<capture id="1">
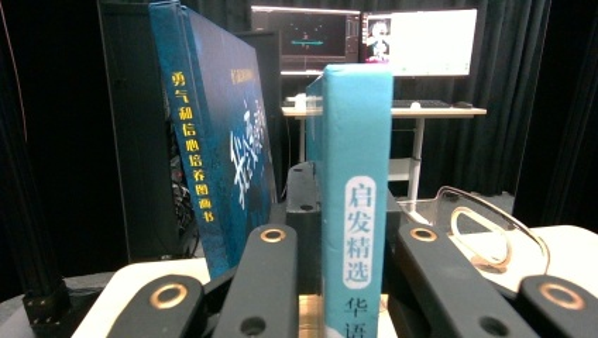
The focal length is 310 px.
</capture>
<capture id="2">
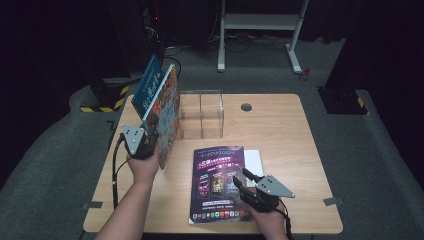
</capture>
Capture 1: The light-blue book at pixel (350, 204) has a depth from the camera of 0.062 m.
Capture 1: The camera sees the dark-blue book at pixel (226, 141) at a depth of 0.118 m.
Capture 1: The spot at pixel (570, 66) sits 1.197 m from the camera.
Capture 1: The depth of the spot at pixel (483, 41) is 2.104 m.
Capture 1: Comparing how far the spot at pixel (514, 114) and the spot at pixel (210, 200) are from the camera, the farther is the spot at pixel (514, 114).
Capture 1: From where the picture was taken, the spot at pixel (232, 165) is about 0.122 m away.
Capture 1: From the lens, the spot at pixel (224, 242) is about 0.105 m away.
